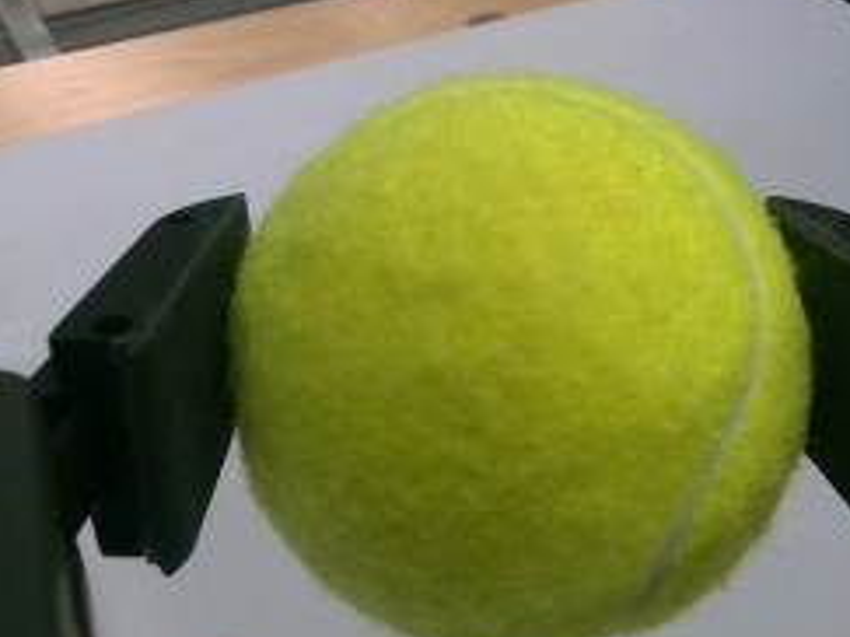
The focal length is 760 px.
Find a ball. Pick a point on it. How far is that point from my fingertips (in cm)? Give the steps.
Where the fingertips would meet: at (488, 282), depth ≈ 10.8 cm
Ball: at (519, 365), depth ≈ 7.7 cm
Forward = object depth − fingertip depth = 7.7 − 10.8 = -3.1 cm
Right of the fingertips ≈ 0.2 cm
Down from the fingertips ≈ 1.0 cm
Straight-line distance = √(forward² + right² + down²) = √((-3.1)² + 0.2² + 1.0²) = 3.3 cm
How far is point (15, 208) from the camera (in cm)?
31.9
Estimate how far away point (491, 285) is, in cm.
7.9
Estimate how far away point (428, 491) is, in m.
0.080
